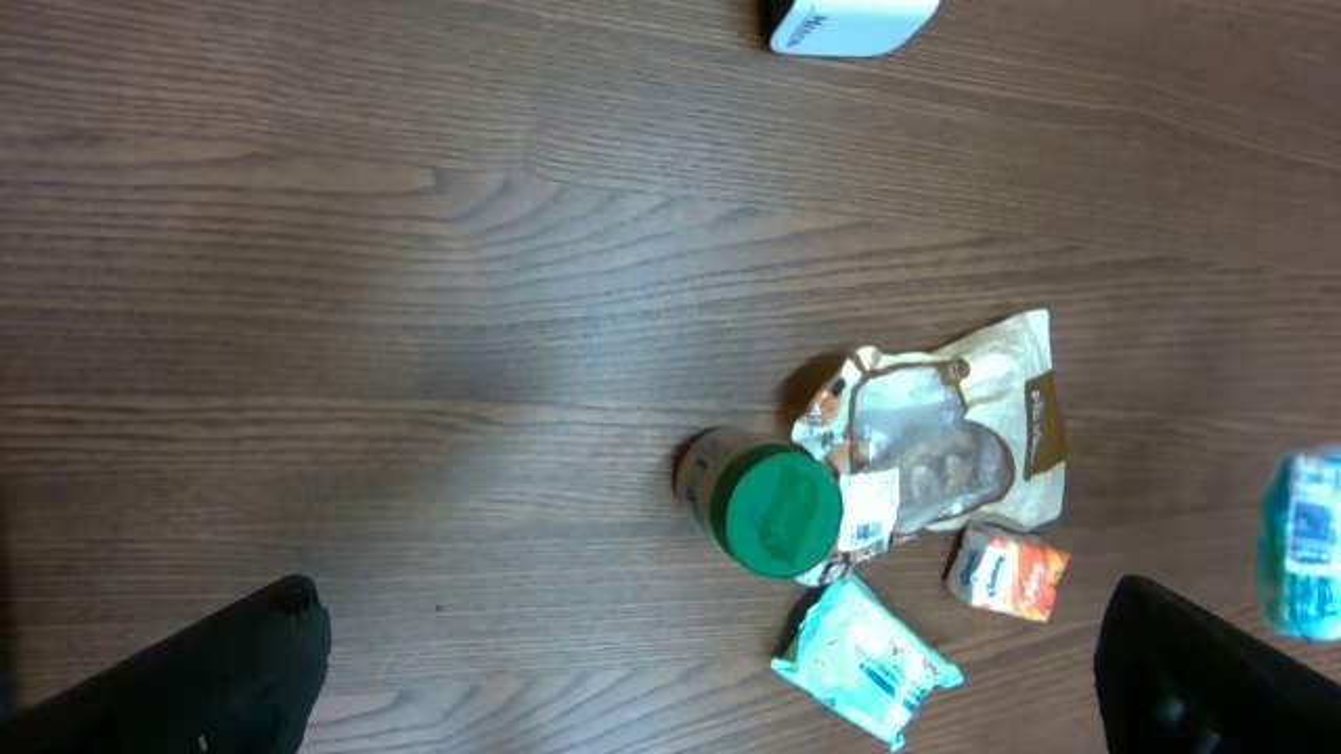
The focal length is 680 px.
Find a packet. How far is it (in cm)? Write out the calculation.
Position in the image: (868, 669)
Opposite edges: (829, 707), (902, 626)
Span in the image = sqrt((902 - 829)**2 + (707 - 626)**2) = 109 px
Physical span ~ 7.0 cm
Distance = focal length * physical span / span in the image = 680 * 7.0 / 109 = 43.7 cm
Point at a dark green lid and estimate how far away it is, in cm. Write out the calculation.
Position in the image: (780, 499)
Opposite edges: (720, 482), (834, 539)
Span in the image = sqrt((834 - 720)**2 + (539 - 482)**2) = 127 px
Physical span ~ 6.6 cm
Distance = focal length * physical span / span in the image = 680 * 6.6 / 127 = 35.3 cm
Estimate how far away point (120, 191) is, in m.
0.32
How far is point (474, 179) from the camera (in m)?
0.36
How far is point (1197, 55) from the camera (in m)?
0.51
